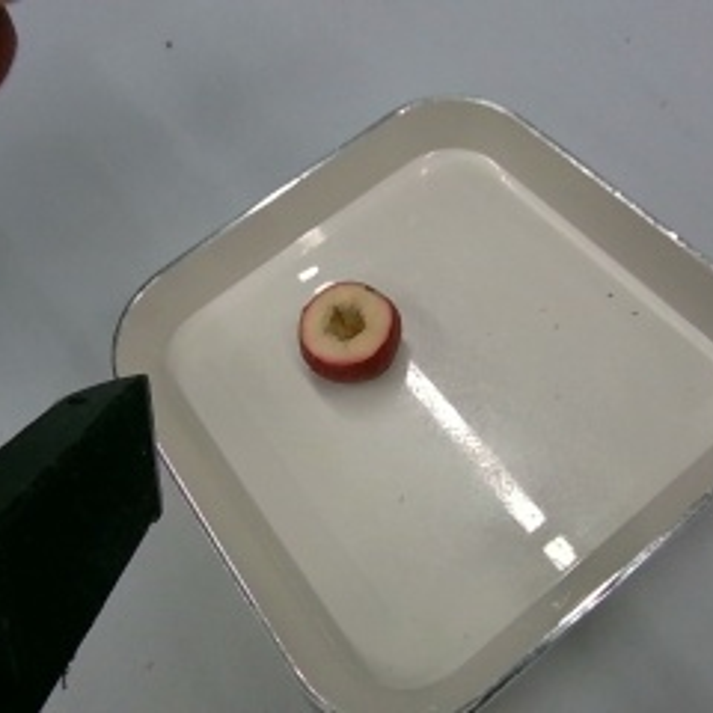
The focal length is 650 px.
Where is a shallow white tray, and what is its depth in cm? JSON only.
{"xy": [435, 503], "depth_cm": 17.5}
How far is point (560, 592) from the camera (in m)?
0.157
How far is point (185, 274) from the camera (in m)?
0.206
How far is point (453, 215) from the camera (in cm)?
21.6
